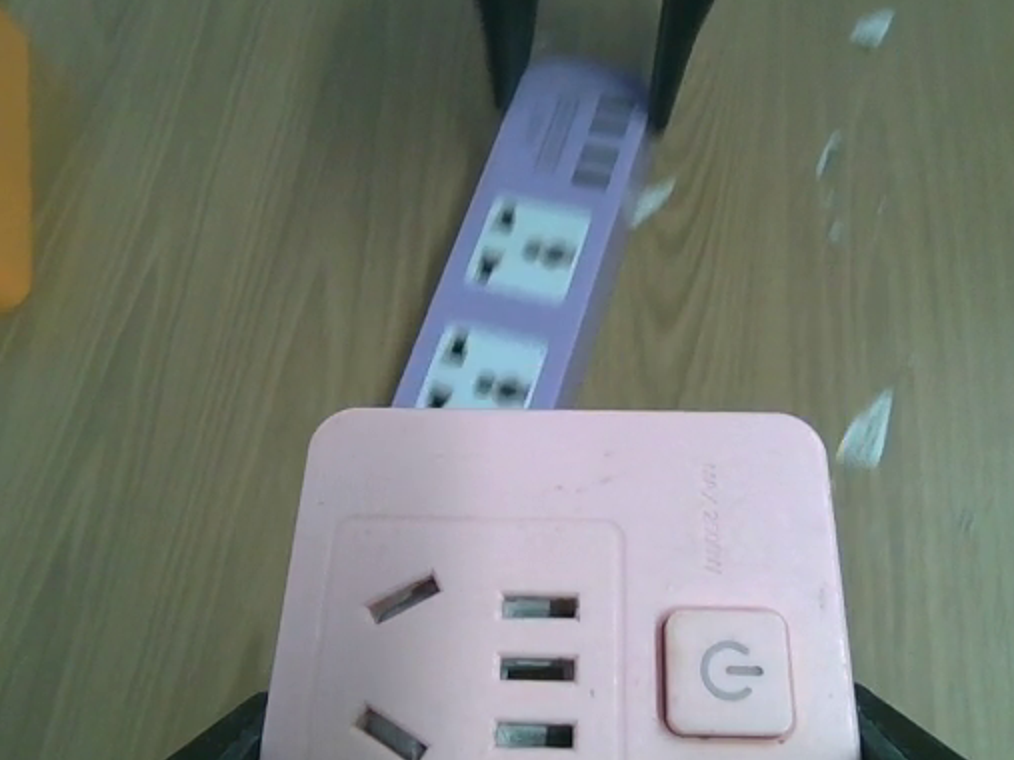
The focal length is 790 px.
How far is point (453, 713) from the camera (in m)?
0.079
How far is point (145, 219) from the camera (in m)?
0.320
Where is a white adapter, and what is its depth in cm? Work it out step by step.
Position in the image: (563, 699)
Edges: (275, 669), (849, 669)
Apparent size = 849 - 275 = 574 px
True size: about 5.9 cm
Depth = focal length * true size / apparent size = 790 * 5.9 / 574 = 8.1 cm
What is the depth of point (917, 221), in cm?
27.8
